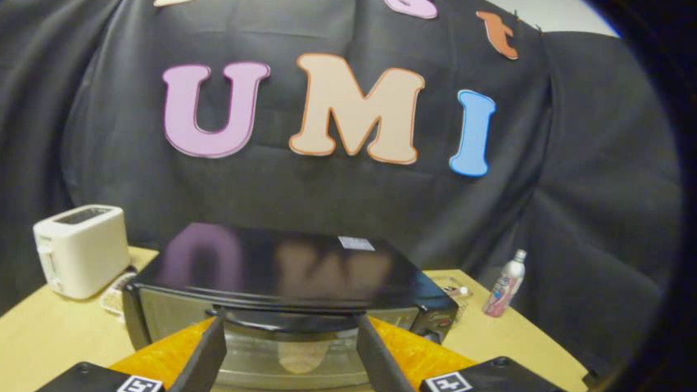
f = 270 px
Say the depth of the black toaster oven near (274, 262).
Answer: 29.0 cm
Quick check: how far is the white pop-up toaster near (82, 250) from the black toaster oven near (274, 262)?
Answer: 36.8 cm
How far is the dark door handle near (291, 317) from where the picture was taken?
Answer: 19.3 cm
Of the two, pixel (108, 114) and the white pop-up toaster near (82, 250), which one is farther back?
Answer: pixel (108, 114)
Between pixel (425, 325) and pixel (267, 91), which is nearer the lens?
Answer: pixel (425, 325)
Please tell me the depth of the small bottle near (505, 285) as seen from the camera.
Answer: 51.4 cm
what is distance of pixel (155, 278) to the camera
Answer: 18.6 cm
how far away is pixel (214, 360) from the camera in this shot
Answer: 9.5 cm
